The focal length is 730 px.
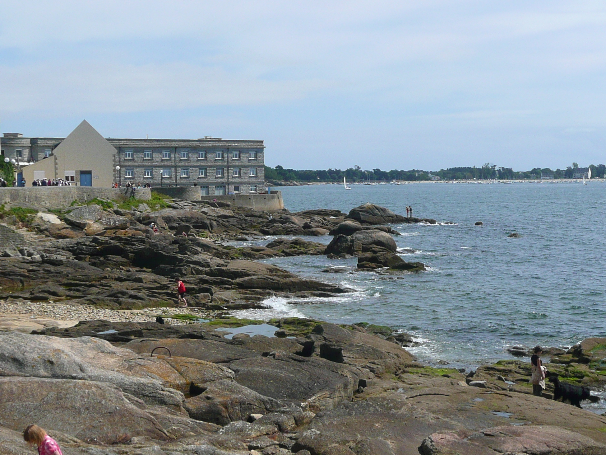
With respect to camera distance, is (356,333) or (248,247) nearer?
(356,333)

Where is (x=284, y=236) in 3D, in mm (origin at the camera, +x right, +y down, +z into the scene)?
(-1904, 931, 76675)

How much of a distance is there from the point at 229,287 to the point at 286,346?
15.3 meters

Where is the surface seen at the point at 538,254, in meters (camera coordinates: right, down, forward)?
(19.51, 2.21, 59.86)

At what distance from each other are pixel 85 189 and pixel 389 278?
119 feet

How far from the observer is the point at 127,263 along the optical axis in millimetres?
42835

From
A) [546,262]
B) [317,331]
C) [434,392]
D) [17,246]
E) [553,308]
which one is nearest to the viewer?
[434,392]

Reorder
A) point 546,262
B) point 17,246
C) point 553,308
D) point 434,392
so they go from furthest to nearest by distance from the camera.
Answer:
1. point 546,262
2. point 17,246
3. point 553,308
4. point 434,392

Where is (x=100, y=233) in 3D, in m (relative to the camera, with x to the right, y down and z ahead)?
(-14.84, 0.47, 54.83)

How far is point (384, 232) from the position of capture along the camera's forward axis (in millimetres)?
58822

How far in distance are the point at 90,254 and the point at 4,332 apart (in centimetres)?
2396

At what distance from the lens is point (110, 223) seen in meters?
63.1

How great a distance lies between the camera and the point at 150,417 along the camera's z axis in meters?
15.7

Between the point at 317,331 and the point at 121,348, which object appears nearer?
the point at 121,348

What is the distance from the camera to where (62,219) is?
5686cm

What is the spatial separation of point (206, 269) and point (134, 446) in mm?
25621

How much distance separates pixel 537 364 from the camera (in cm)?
2143

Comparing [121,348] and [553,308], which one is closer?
[121,348]

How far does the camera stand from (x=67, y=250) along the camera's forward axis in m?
45.3

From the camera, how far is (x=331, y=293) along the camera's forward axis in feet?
127

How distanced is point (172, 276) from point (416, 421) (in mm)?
23934

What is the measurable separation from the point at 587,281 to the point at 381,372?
26.9 m

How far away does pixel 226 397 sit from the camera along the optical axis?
57.7 feet
